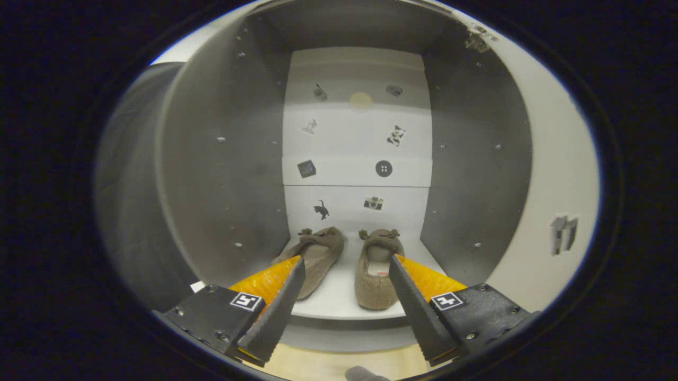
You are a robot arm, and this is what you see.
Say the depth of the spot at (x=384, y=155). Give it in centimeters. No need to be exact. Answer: 36 cm
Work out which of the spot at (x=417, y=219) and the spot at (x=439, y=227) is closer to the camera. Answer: The spot at (x=439, y=227)
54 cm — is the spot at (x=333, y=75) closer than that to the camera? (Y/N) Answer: Y
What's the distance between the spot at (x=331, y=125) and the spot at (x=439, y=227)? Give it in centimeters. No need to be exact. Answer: 34 cm
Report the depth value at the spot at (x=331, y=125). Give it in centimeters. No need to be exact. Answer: 35 cm
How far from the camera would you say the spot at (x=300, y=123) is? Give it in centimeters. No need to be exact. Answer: 35 cm
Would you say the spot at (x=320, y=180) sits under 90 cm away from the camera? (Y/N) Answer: Y
